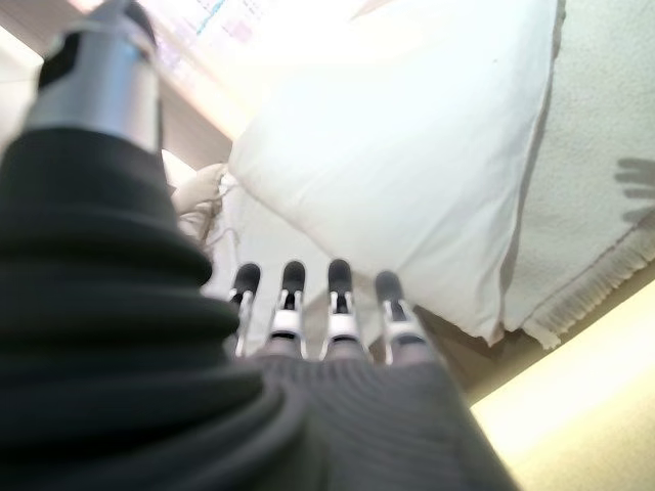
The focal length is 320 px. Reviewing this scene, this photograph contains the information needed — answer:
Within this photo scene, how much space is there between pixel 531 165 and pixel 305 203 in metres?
0.391

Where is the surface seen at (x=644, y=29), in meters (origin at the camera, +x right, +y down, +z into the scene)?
(0.446, -0.256, 0.431)

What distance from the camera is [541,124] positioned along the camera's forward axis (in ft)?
1.505

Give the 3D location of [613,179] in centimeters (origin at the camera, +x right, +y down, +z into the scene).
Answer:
(39.3, -5.6, 42.2)

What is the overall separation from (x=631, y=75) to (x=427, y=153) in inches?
10.57

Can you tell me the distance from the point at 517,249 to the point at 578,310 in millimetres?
130

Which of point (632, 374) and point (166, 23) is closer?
point (632, 374)

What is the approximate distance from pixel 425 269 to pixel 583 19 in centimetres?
42.2

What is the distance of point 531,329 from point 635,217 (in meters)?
0.190

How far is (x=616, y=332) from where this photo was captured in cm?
48.1

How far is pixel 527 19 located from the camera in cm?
48.8

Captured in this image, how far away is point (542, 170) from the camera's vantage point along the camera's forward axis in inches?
17.78

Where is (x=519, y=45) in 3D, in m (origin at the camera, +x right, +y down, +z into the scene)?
(0.309, -0.258, 0.479)

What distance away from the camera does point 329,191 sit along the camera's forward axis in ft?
2.068

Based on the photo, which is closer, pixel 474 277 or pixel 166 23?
pixel 474 277

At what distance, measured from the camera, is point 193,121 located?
3.025 metres

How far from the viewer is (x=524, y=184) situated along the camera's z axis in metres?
0.444

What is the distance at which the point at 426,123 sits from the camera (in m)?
0.537

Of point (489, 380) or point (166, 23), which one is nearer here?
point (489, 380)

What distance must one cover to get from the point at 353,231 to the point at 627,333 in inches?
16.59

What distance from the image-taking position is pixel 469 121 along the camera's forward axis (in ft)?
1.595
